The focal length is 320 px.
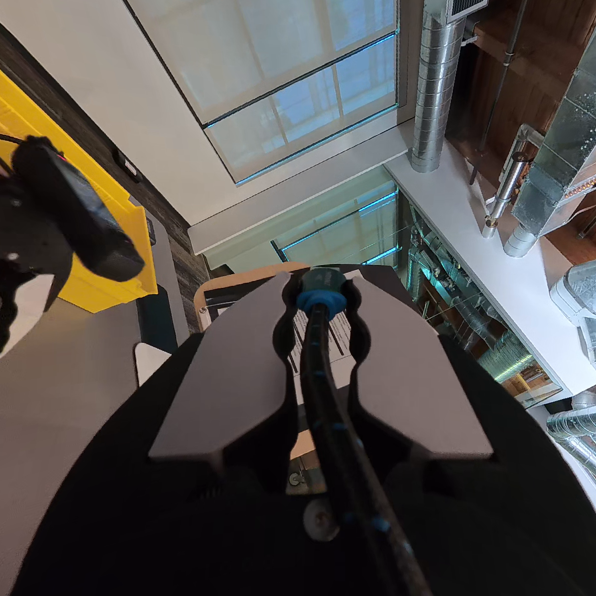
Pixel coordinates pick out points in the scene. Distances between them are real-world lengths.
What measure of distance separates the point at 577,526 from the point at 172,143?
11.507 feet

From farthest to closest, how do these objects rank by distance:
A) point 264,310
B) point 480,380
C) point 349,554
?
point 264,310, point 480,380, point 349,554

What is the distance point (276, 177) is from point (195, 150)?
92.1cm

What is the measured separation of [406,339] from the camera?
9.0 centimetres

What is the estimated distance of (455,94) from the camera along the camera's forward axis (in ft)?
10.660

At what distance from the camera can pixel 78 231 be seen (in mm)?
232

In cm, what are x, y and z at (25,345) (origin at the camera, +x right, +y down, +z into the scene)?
(-31.0, 5.4, 40.4)

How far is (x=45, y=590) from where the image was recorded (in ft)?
0.165

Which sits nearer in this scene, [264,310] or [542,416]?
[264,310]

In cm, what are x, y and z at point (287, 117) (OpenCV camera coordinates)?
(-7.9, -183.2, 326.4)

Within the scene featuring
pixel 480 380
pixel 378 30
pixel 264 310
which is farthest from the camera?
pixel 378 30

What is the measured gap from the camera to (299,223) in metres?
3.937

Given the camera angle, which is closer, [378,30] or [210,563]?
[210,563]

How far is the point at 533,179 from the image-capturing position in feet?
6.897

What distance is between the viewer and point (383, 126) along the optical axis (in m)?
3.643

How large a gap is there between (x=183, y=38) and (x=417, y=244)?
11.866 ft

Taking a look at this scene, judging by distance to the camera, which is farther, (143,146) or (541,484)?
(143,146)

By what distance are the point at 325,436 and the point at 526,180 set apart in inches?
110.59

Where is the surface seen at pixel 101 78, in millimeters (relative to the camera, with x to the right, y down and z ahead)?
(-1412, -1605, 2480)

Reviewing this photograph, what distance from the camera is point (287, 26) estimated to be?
8.644 ft

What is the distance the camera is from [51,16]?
7.067 feet

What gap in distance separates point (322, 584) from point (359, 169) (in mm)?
3880

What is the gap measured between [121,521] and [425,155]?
3.839m
